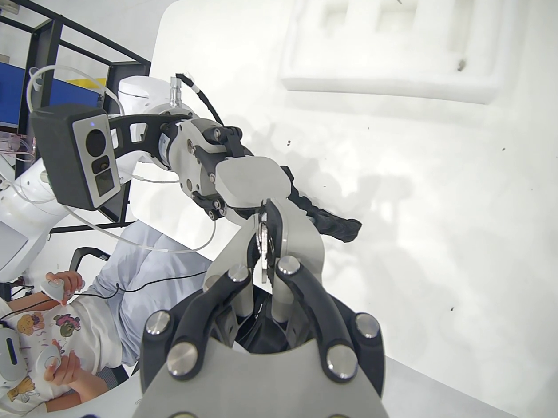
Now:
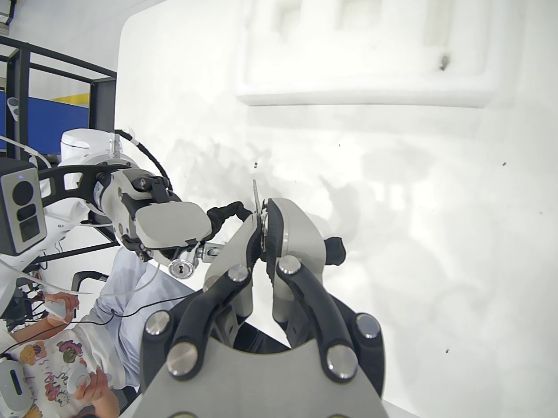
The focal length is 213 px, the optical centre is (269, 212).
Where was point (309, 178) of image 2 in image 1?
[338, 156]
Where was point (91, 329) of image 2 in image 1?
[91, 303]
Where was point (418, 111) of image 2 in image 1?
[436, 104]
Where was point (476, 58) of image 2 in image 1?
[485, 63]
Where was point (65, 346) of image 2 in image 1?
[62, 320]
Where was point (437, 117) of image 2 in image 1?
[451, 109]
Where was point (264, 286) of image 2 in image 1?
hidden
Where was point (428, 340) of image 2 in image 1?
[435, 298]
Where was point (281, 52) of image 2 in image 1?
[325, 45]
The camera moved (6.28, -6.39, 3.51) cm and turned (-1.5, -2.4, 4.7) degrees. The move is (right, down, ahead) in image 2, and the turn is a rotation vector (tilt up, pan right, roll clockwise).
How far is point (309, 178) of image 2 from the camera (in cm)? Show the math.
In image 1: (338, 156)
Lens distortion: small
Without the rotation = (338, 156) rotated by (1.5, 2.4, -4.7) degrees = (343, 143)
Disparity in y = 143 − 178 = -35 px
Pixels from centre = 143 − 212 = -69 px
Depth = (focal length × move down − pixels from centre × move ahead) / disparity = (213 × (-6.39) − (-69) × 3.51) / (-35) = (-1361.07 − (-242.19)) / (-35) = -1118.88 / (-35) = 32.0 cm
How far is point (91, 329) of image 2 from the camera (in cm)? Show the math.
In image 1: (91, 303)
Lens distortion: too large to triangulate
Depth ≈ 72.1 cm
